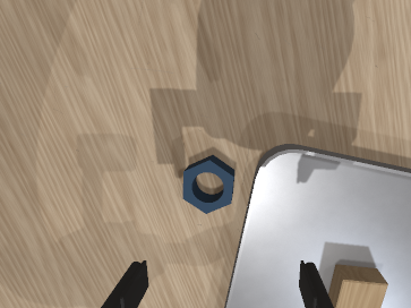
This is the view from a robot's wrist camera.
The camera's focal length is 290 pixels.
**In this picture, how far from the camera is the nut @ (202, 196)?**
Looking through the camera, the nut @ (202, 196) is about 238 millimeters away.

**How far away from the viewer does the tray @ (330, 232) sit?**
The picture puts the tray @ (330, 232) at a depth of 234 millimeters.

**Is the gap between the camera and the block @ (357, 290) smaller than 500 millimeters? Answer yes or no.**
Yes

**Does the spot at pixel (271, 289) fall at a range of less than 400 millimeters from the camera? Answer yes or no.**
Yes

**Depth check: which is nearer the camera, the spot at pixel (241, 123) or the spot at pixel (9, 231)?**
When the spot at pixel (241, 123) and the spot at pixel (9, 231) are compared by distance to the camera, the closer is the spot at pixel (241, 123).

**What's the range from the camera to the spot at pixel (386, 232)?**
The z-distance from the camera to the spot at pixel (386, 232) is 226 millimeters.

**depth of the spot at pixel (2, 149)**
Measured from the camera, the spot at pixel (2, 149) is 268 millimeters away.

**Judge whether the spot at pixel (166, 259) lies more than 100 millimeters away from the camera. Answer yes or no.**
Yes

